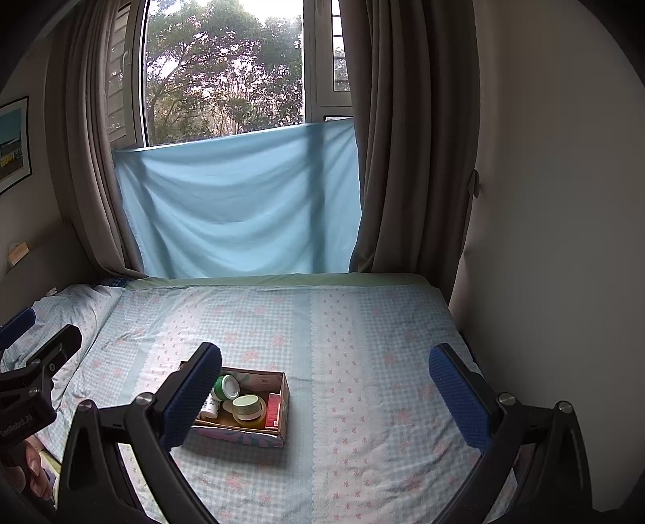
Q: Which object, the surface at (366, 70) or the box at (282, 407), has more distance to the camera?
A: The surface at (366, 70)
Q: Which is further off, the surface at (248, 443) or the surface at (483, 102)?
A: The surface at (483, 102)
Q: Of the surface at (298, 487) and the surface at (385, 282), which sits deeper in the scene?
A: The surface at (385, 282)
Q: Could you estimate how far the surface at (530, 290) is from the camera?
A: 55.9 centimeters
Q: please estimate depth for the surface at (379, 473)
A: 43.2 centimeters
Q: Estimate, in the real 3D scene, the distance from the box at (282, 407) to the surface at (379, 473).
A: 28.7 centimeters
